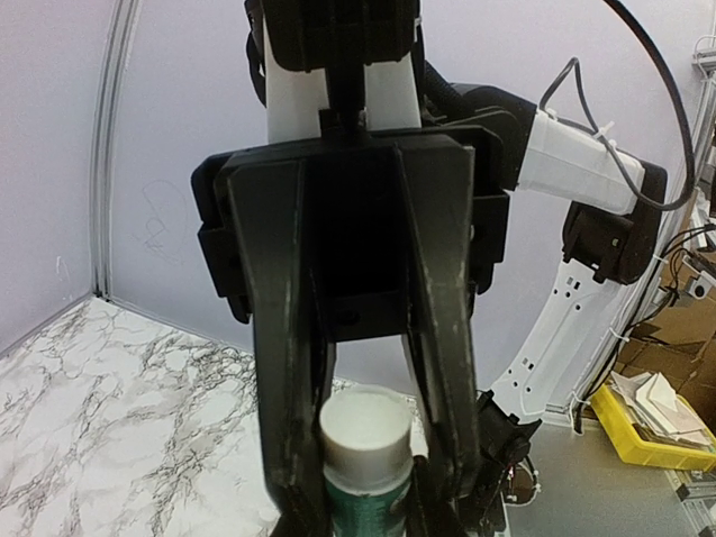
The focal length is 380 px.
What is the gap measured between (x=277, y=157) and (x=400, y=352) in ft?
1.969

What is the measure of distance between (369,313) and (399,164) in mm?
53

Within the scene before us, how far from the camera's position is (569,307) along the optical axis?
0.358m

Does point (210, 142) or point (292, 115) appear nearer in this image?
point (292, 115)

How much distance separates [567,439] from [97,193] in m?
1.003

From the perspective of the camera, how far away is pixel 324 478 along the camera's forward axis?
0.067 metres

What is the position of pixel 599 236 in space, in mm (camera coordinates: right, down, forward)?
(244, -34, 331)

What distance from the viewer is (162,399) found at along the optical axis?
1.553 ft

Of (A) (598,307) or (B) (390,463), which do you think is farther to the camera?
(A) (598,307)

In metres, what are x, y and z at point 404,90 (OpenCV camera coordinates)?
(0.014, -0.055, 0.108)

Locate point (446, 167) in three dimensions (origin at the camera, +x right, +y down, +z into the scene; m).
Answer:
(0.022, -0.025, 0.090)

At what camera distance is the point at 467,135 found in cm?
11.7

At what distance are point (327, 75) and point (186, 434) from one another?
0.484m

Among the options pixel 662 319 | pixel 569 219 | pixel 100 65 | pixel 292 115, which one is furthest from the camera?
pixel 662 319

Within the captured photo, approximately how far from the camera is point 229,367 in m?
0.578

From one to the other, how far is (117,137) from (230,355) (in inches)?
18.18

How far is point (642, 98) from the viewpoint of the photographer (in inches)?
17.78

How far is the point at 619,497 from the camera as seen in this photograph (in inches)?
17.67

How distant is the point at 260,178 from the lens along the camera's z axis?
9.2 cm

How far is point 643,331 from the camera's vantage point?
1.728 meters

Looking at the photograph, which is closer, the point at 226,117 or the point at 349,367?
the point at 226,117

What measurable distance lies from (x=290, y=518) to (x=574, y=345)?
15.45 inches

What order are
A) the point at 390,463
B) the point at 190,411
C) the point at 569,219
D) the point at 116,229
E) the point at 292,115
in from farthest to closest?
1. the point at 116,229
2. the point at 190,411
3. the point at 569,219
4. the point at 292,115
5. the point at 390,463
